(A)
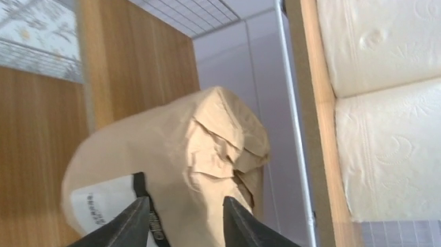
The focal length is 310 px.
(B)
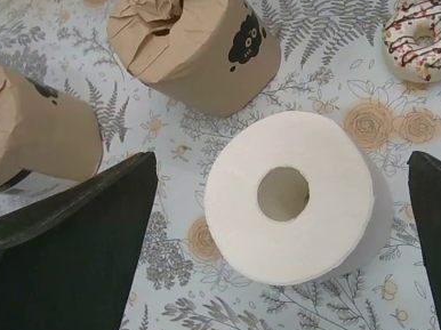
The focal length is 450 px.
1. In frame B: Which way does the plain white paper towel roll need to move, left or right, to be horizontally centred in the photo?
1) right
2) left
2)
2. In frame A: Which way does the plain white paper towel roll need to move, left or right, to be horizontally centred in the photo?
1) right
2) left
2)
